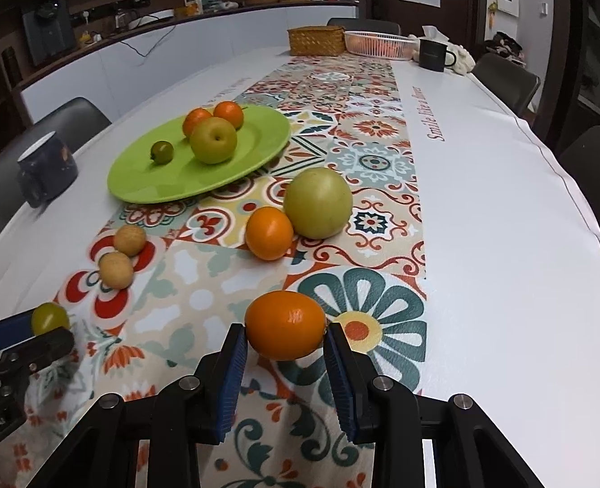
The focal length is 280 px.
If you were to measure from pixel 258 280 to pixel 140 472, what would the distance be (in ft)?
0.48

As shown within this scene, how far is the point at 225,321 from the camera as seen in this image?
0.526ft

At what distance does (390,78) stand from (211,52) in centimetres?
145.6

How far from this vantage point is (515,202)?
8.97 inches

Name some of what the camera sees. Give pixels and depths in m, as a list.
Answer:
- black mug (432, 53): 0.611 m

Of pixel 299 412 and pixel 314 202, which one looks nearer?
pixel 299 412

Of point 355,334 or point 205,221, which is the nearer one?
point 355,334

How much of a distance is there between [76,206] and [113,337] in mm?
225

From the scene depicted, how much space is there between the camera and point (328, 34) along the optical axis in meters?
0.68

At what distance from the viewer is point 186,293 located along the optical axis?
175 mm

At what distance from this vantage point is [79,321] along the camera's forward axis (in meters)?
0.16

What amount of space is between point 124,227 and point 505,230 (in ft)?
1.07

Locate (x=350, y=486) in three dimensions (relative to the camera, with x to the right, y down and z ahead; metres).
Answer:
(0.027, 0.116, 0.094)

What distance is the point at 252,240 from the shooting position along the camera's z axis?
176 millimetres

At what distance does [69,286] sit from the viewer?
0.18 m

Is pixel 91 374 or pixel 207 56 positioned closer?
pixel 91 374

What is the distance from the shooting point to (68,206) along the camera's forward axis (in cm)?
27.1

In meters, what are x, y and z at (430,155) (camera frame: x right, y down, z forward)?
(0.151, -0.103, 0.283)
